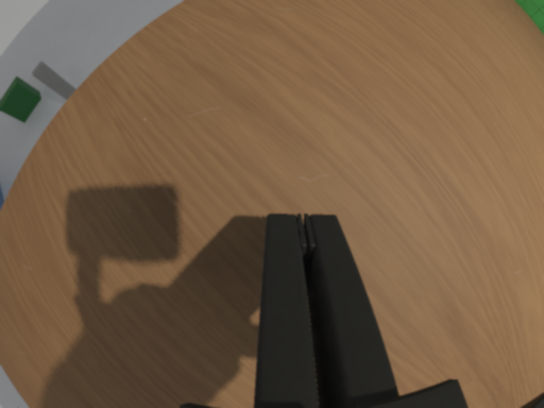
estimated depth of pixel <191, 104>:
115 millimeters.
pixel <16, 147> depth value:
1018 millimeters.
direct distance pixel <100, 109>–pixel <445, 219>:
223 millimeters.
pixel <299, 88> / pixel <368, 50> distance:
61 millimeters.
